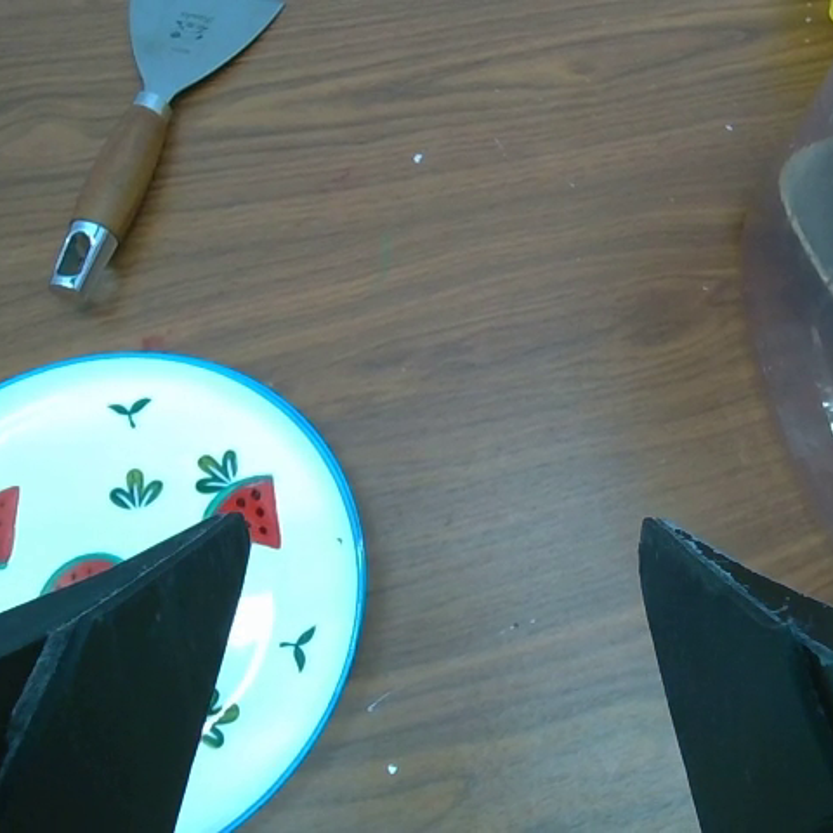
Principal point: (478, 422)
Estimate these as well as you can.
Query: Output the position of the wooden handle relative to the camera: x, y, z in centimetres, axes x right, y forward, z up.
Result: (-17.6, 33.4, 12.9)
